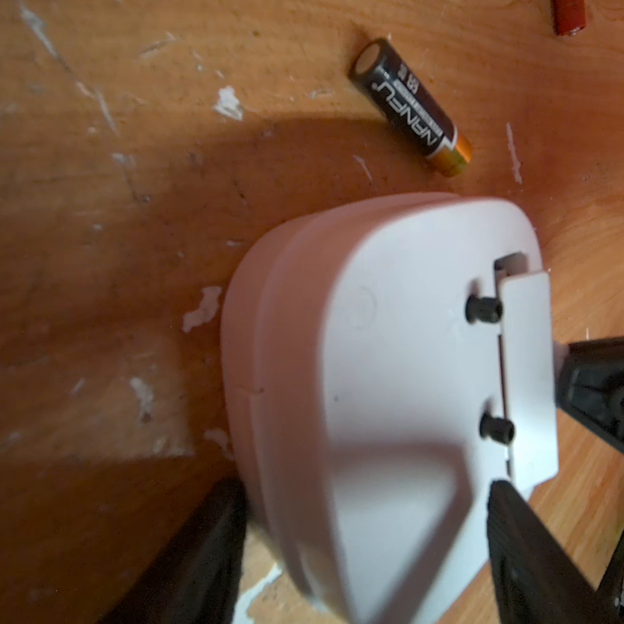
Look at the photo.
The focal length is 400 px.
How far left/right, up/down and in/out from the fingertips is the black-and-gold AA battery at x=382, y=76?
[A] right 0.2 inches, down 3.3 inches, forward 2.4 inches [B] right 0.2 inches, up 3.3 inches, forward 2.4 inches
[B]
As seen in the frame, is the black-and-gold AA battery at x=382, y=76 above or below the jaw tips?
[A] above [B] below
[A]
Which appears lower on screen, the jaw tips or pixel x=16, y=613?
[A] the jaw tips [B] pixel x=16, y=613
[B]
